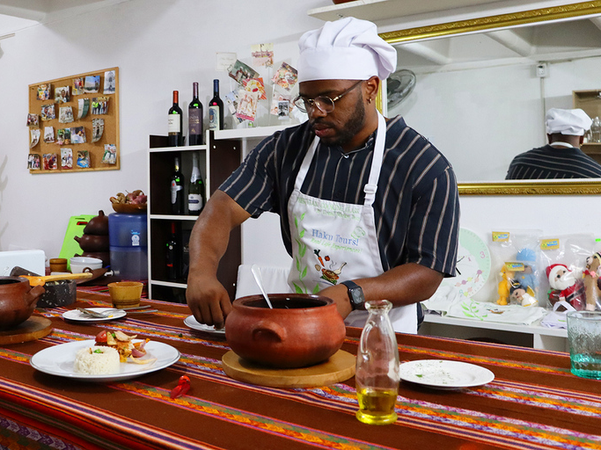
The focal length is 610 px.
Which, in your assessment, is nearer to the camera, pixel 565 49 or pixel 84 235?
pixel 565 49

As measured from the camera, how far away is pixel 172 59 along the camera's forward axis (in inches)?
167

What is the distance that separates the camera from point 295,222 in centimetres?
190

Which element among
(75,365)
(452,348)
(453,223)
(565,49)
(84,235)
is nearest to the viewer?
(75,365)

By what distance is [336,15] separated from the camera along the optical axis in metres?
3.24

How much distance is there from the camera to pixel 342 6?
3100 millimetres

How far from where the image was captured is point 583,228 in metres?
2.86

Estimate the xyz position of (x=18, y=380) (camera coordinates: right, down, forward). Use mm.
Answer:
(-503, 277, 1078)

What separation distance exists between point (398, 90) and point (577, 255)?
1.26 m

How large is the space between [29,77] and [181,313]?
448 centimetres

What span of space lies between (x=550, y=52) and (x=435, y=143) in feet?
2.31

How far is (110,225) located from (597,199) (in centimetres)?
298

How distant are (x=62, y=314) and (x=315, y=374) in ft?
3.18

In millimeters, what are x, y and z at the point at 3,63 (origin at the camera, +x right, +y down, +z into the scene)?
(-2785, -1512, 5670)

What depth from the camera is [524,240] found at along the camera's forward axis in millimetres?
2967

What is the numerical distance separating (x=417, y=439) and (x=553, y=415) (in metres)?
0.25

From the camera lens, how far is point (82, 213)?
4974 millimetres

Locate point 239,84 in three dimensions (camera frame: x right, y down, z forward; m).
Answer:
(-0.37, -0.86, 3.72)

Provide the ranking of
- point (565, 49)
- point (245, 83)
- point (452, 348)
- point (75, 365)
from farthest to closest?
point (245, 83) > point (565, 49) > point (452, 348) > point (75, 365)

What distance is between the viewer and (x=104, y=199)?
4780mm

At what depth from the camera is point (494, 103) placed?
3.05 m

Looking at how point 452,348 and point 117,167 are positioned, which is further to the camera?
point 117,167

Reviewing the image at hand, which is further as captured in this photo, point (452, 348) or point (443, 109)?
point (443, 109)
